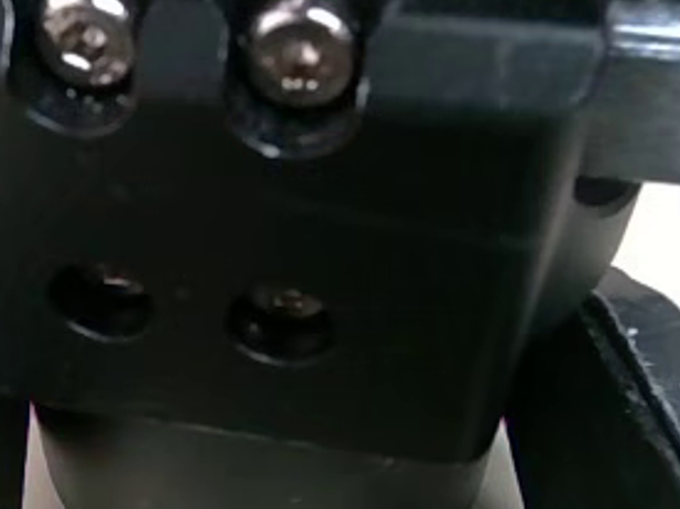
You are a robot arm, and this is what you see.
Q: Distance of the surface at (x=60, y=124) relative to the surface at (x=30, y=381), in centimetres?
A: Somewhere around 1.8 centimetres.
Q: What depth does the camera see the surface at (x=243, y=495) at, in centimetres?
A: Roughly 7.3 centimetres from the viewpoint.
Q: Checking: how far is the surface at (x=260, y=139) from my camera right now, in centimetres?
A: I'd estimate 5.0 centimetres.
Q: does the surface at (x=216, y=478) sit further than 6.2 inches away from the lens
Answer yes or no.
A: No.
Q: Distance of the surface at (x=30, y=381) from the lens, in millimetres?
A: Close to 59 millimetres.
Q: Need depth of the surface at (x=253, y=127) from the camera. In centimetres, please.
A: Its depth is about 5.1 centimetres.
